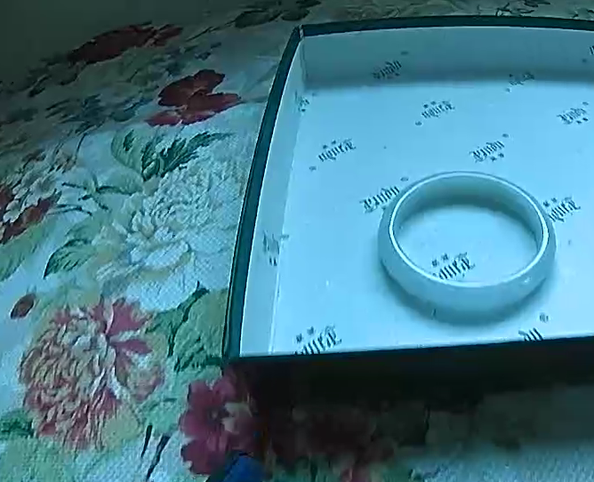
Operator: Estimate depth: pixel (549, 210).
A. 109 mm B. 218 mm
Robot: B. 218 mm
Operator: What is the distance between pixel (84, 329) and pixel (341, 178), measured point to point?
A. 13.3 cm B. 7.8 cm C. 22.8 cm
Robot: A. 13.3 cm
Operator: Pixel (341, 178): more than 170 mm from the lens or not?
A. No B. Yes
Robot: B. Yes
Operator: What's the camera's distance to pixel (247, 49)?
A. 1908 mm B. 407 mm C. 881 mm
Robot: B. 407 mm
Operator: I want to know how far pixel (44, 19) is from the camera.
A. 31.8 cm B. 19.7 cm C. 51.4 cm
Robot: C. 51.4 cm
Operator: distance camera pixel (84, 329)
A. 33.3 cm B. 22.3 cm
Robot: B. 22.3 cm
